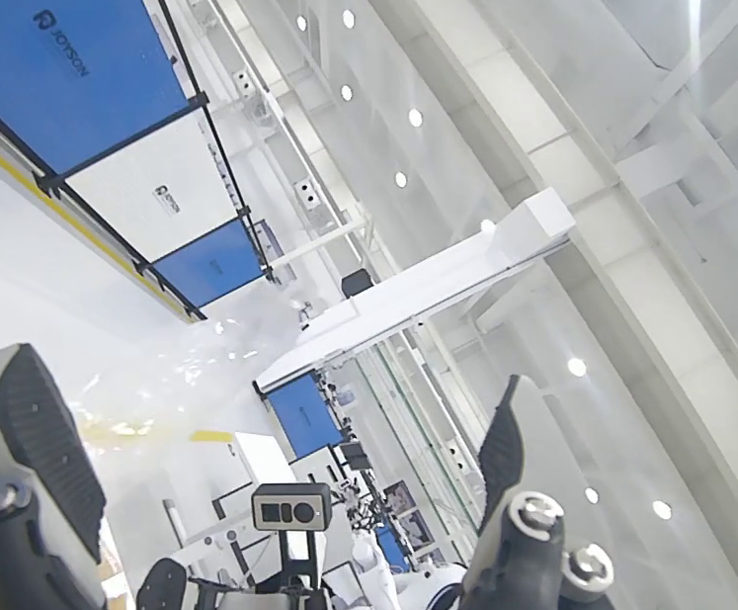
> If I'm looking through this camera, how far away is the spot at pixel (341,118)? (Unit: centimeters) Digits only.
986.2
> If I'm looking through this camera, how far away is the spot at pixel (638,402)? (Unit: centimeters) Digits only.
846.7
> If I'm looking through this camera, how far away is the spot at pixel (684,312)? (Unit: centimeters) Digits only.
770.0
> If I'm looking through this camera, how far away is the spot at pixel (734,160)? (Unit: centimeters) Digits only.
733.6
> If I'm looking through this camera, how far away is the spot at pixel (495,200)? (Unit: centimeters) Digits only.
910.8
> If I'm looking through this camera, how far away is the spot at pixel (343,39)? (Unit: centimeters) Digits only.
946.0
